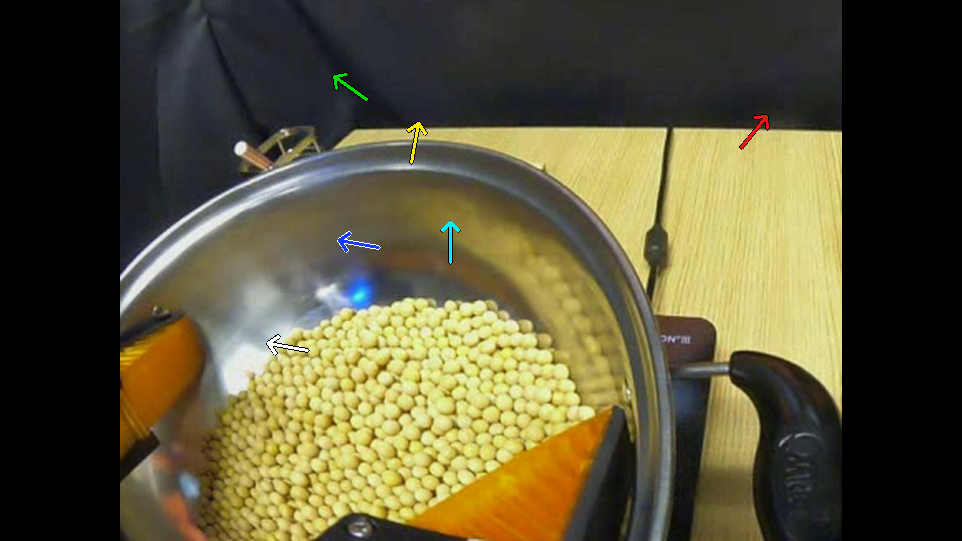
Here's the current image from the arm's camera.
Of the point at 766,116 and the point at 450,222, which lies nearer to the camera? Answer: The point at 450,222.
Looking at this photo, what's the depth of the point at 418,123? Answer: About 29.3 in.
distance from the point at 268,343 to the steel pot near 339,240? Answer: About 2.7 in.
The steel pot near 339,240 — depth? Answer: About 9.2 in.
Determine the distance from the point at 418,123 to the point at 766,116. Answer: About 18.9 in.
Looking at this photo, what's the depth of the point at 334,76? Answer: About 28.8 in.
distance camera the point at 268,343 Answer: About 9.4 in.
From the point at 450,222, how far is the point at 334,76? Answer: About 25.2 in.
